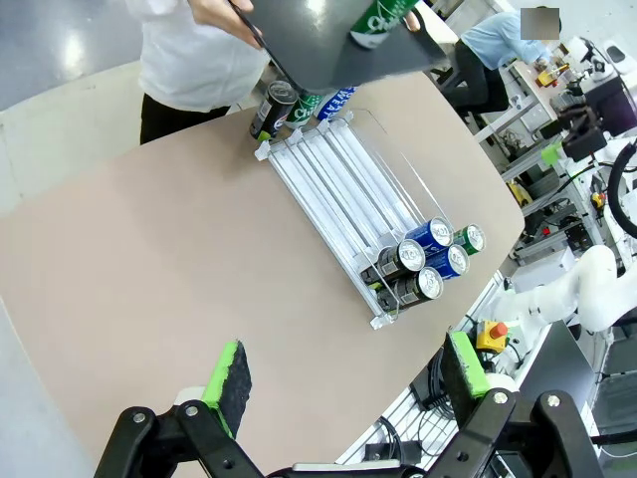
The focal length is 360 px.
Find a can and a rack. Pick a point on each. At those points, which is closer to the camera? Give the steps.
Can: pixel (401, 259), depth ≈ 53.1 cm
Rack: pixel (336, 173), depth ≈ 68.7 cm
Depths: 53.1 < 68.7
Closer: can
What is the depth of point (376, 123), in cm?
80.7
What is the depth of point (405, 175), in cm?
78.9
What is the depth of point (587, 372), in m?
1.067
